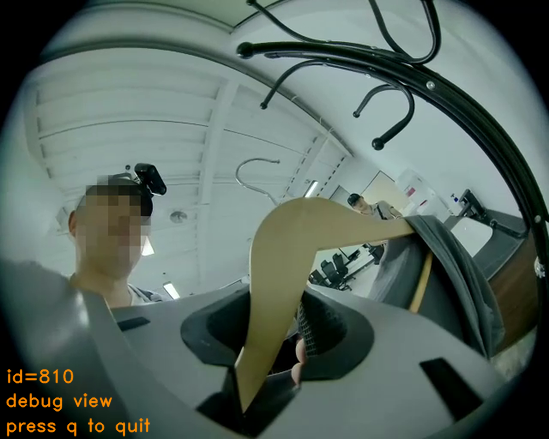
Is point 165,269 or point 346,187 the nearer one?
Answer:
point 165,269
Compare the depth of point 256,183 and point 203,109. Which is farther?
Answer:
point 256,183
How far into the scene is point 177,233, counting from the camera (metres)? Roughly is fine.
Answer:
1.8m
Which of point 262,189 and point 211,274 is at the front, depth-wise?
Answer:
point 262,189
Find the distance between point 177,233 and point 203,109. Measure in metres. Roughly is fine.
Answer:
1.8m
